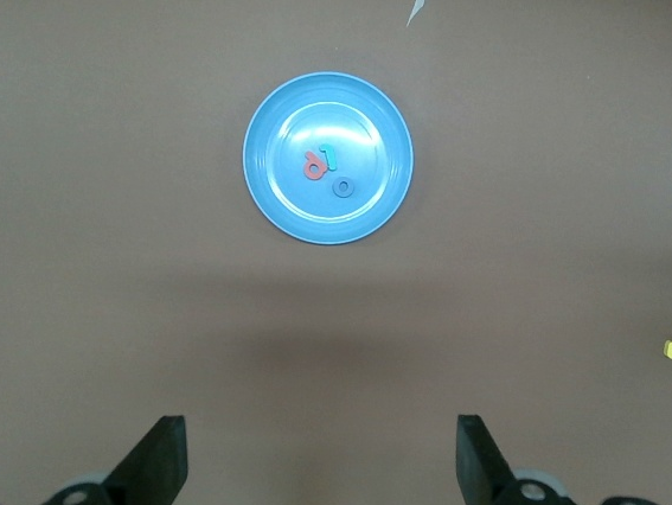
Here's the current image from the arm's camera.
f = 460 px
The range from the camera to the surface at (x=72, y=133) is 54.5 cm.
The range from the camera to the surface at (x=1, y=323) is 57.3 cm.
The range from the camera to the surface at (x=266, y=193) is 54.7 cm.
The range from the camera to the surface at (x=459, y=36) is 54.1 cm.
The range from the camera to the surface at (x=30, y=502) is 60.3 cm.
The range from the camera to the surface at (x=77, y=257) is 56.5 cm.
From the lens, the surface at (x=546, y=272) is about 58.5 cm away.
A straight line from the surface at (x=459, y=36) to the surface at (x=77, y=257) would be 53.2 cm long.
